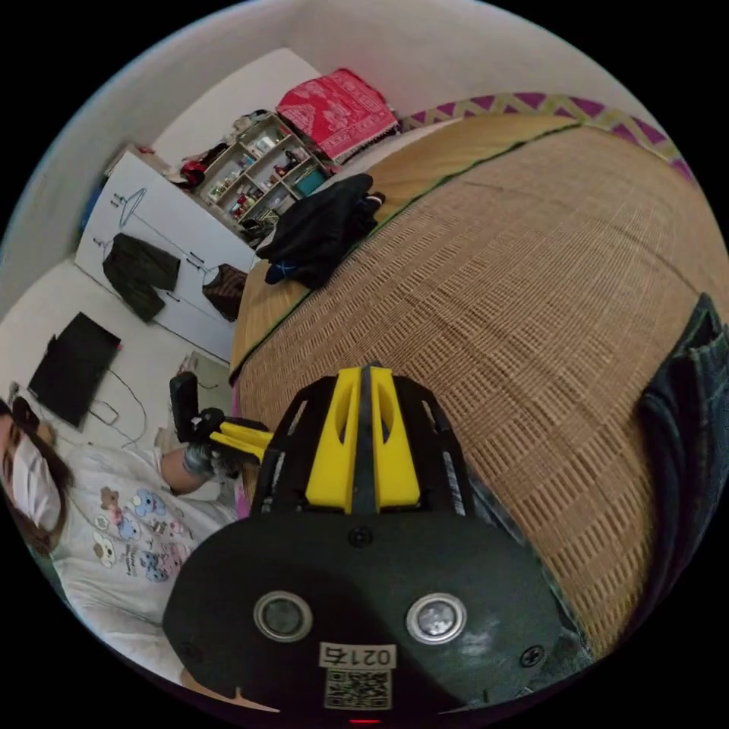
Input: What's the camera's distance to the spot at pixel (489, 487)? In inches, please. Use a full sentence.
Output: The distance between the lens and the spot at pixel (489, 487) is 6.1 in.
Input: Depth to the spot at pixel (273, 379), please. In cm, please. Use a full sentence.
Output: In this image, the depth of the spot at pixel (273, 379) is roughly 42.8 cm.
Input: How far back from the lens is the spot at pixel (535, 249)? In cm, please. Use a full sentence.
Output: Looking through the camera, the spot at pixel (535, 249) is about 21.6 cm away.
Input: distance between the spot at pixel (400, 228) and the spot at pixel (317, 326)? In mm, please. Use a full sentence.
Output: Measured point to point, the spot at pixel (400, 228) and the spot at pixel (317, 326) are 285 mm apart.
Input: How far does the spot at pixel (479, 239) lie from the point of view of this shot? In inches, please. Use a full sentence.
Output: In this image, the depth of the spot at pixel (479, 239) is roughly 11.0 in.
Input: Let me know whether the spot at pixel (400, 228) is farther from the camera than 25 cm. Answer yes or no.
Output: yes
